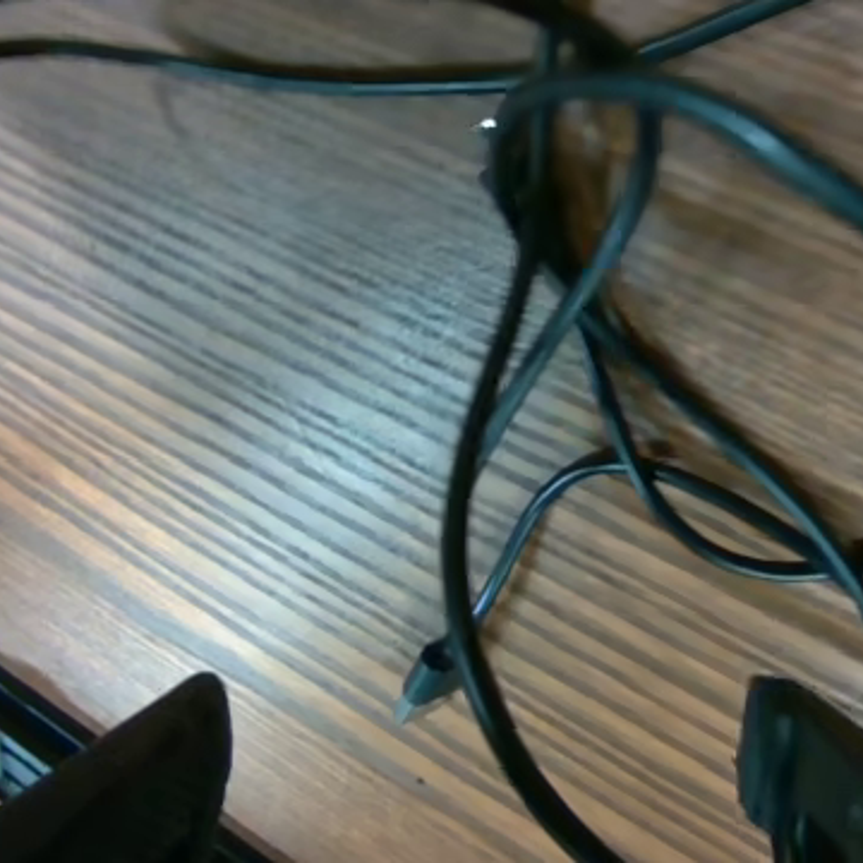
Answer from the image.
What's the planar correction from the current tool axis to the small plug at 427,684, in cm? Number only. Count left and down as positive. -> 1.7, 6.4
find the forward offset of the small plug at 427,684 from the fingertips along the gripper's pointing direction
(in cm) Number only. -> 7.4
